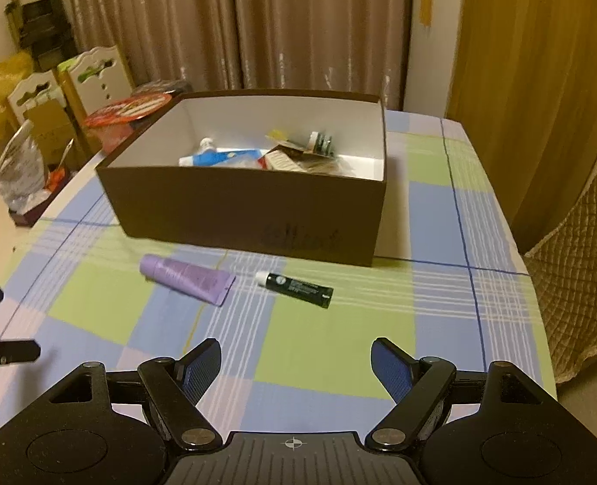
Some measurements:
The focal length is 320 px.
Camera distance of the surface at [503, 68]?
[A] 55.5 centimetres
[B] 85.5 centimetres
[A] 55.5 centimetres
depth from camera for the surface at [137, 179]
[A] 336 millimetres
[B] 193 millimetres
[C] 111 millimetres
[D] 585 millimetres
[A] 336 millimetres
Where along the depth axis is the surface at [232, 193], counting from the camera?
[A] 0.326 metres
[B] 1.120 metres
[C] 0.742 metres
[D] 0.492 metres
[A] 0.326 metres
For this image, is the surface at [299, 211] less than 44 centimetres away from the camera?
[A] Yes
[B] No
[A] Yes
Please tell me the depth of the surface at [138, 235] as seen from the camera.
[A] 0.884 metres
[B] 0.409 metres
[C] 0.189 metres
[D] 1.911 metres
[B] 0.409 metres
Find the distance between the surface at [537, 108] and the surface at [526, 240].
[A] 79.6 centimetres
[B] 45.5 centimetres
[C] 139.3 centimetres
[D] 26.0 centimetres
[B] 45.5 centimetres
